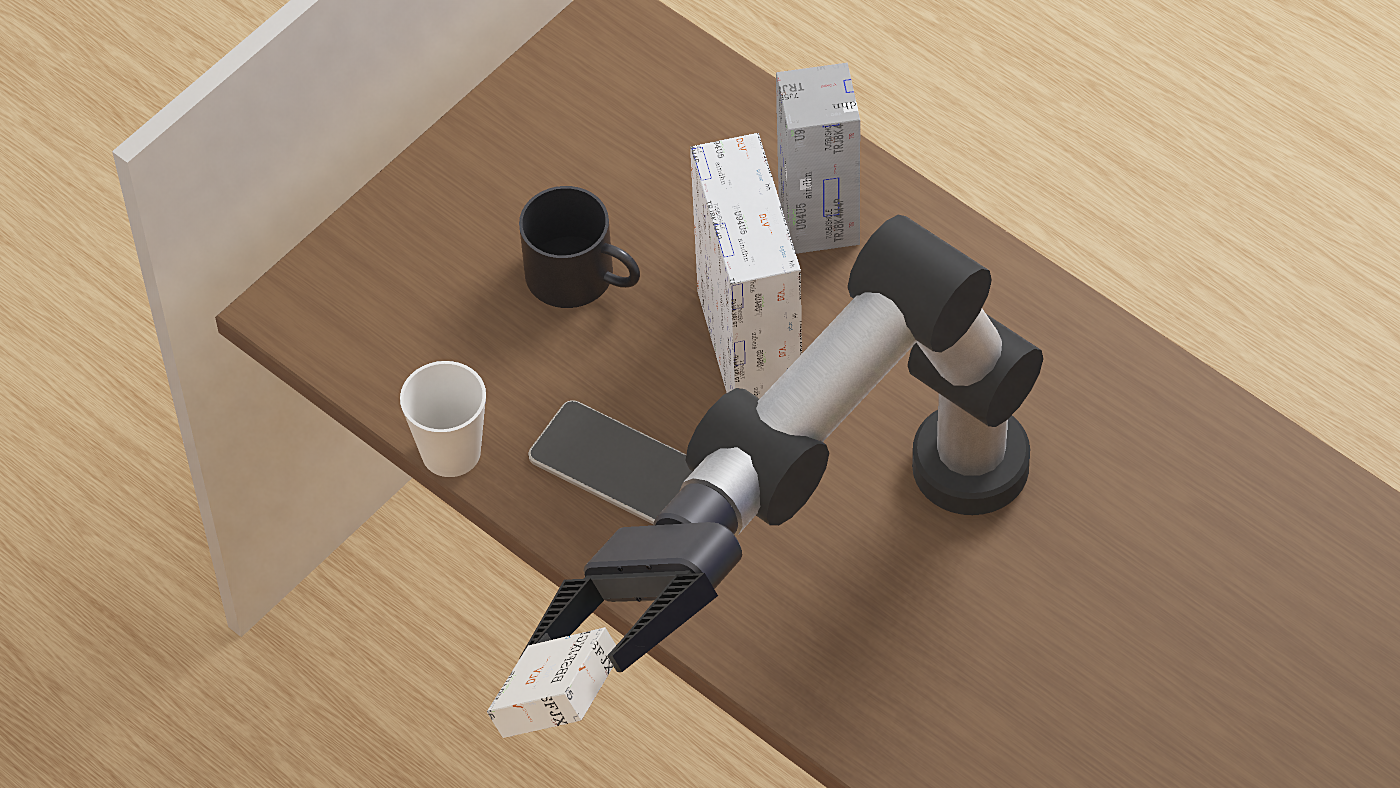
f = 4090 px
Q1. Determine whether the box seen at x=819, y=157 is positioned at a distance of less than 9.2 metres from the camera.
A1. Yes

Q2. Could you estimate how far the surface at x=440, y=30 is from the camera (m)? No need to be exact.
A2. 4.0 metres

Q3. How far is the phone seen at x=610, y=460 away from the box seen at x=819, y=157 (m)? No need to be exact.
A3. 0.3 metres

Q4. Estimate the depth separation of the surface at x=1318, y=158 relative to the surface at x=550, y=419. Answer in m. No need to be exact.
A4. 1.0 metres

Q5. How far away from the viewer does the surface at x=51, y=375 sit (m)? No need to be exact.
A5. 4.6 metres

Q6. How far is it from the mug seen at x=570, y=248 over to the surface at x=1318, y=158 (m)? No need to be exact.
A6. 1.2 metres

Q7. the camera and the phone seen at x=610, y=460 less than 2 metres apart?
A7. No

